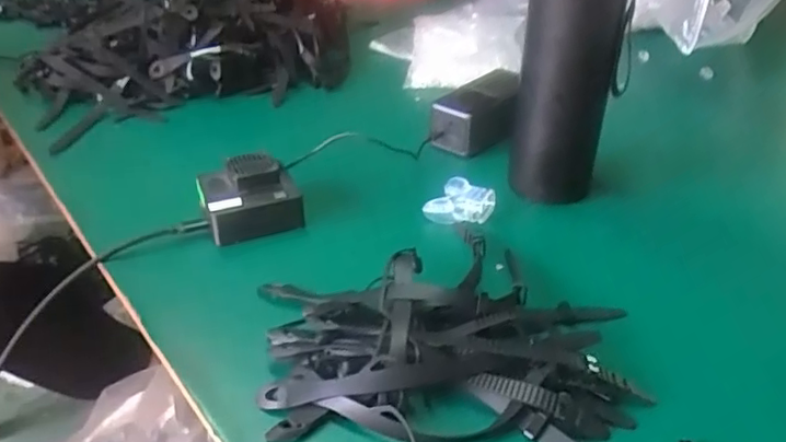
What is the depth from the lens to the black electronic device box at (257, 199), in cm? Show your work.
Edge pixels: (201, 207), (295, 184)
True size across the view ~ 8.3 cm
Apparent size = sqrt((295 - 201)**2 + (207 - 184)**2) = 97 px
Focal length ~ 660 px
Depth = focal length * true size / apparent size = 660 * 8.3 / 97 = 56.5 cm
